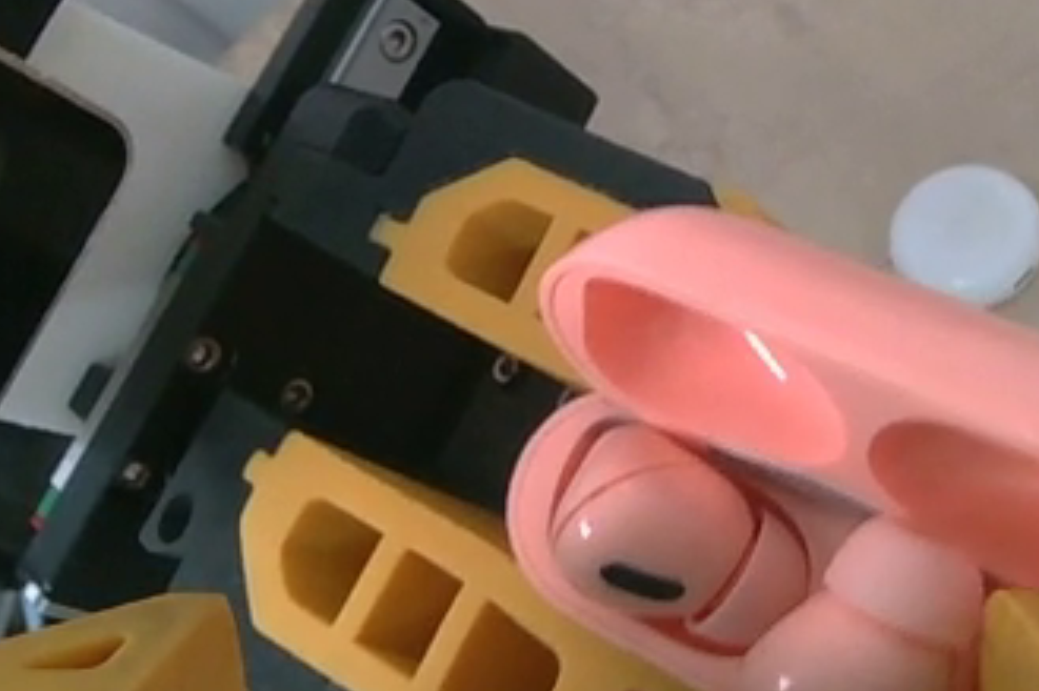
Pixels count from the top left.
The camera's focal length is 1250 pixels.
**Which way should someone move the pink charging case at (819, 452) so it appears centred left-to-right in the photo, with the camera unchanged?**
Left

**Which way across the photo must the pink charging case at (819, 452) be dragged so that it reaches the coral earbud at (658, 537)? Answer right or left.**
Left

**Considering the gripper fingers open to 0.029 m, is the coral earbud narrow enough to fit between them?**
Yes

